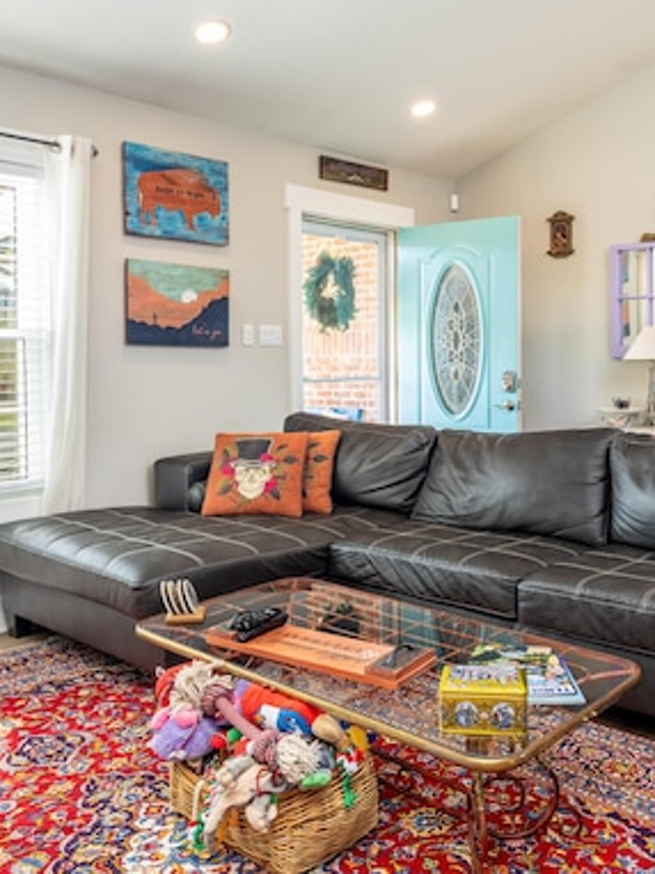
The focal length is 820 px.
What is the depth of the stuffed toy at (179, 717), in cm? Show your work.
Edge pixels: (183, 663), (183, 761)
Actual span across the view ≈ 22.1 cm
Span in pixels = 761 - 663 = 98 px
Depth = focal length × actual span / span in pixels = 820 × 22.1 / 98 = 184.9 cm
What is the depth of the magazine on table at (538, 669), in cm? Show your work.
Edge pixels: (473, 650), (585, 702)
Actual span across the view ≈ 26.8 cm
Span in pixels = √((585 - 473)² + (702 - 650)²) = 123 px
Depth = focal length × actual span / span in pixels = 820 × 26.8 / 123 = 178.7 cm
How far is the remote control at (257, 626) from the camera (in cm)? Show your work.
Edge pixels: (230, 633), (285, 608)
Actual span across the view ≈ 15.0 cm
Span in pixels = √((285 - 230)² + (633 - 608)²) = 60 px
Depth = focal length × actual span / span in pixels = 820 × 15.0 / 60 = 205.0 cm
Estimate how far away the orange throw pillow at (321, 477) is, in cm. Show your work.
Edge pixels: (324, 430), (315, 514)
Actual span across the view ≈ 38.0 cm
Span in pixels = √((324 - 315)² + (514 - 430)²) = 84 px
Depth = focal length × actual span / span in pixels = 820 × 38.0 / 84 = 371.0 cm
